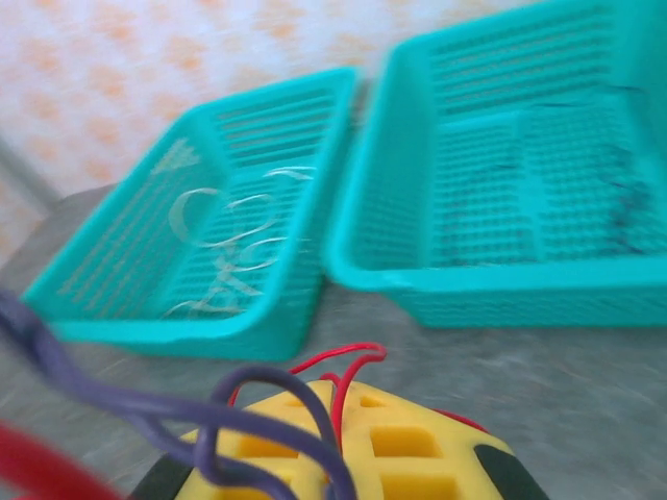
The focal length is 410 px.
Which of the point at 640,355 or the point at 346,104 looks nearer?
the point at 640,355

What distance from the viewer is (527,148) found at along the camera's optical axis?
41.5cm

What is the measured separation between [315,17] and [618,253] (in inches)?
16.15

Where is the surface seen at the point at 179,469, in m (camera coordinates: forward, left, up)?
(0.058, 0.023, -0.032)

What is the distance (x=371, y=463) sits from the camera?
5.9 cm

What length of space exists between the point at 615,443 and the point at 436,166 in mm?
296

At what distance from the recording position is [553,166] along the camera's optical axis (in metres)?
0.385

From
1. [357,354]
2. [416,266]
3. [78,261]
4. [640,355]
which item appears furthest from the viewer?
[78,261]

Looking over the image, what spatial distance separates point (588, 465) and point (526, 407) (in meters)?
0.042

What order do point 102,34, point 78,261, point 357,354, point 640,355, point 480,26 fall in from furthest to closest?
point 102,34, point 480,26, point 78,261, point 357,354, point 640,355

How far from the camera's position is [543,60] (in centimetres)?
42.8

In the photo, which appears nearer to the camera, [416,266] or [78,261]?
[416,266]

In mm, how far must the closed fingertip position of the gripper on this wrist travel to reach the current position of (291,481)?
38

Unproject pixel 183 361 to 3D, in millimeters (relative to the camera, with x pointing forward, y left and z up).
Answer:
(380, 144, -108)

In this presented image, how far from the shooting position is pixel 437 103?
18.69 inches

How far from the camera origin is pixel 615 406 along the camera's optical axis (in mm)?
239

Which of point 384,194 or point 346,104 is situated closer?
point 384,194

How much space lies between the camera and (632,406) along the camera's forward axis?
0.236 m

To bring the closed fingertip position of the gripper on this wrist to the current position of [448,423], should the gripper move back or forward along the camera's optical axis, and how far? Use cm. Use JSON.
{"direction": "back", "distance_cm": 2.3}

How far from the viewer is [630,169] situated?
35.1 centimetres

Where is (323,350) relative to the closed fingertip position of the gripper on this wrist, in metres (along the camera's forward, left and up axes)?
(0.243, 0.012, -0.051)

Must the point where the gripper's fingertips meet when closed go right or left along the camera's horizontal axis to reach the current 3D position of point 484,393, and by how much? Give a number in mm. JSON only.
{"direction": "right", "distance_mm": 97}

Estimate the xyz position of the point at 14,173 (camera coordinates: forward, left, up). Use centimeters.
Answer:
(71.9, 57.7, 13.0)

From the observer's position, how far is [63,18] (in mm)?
533

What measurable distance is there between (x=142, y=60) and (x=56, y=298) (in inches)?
14.20

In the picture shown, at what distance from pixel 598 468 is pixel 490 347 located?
0.091 metres

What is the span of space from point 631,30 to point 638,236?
220 mm
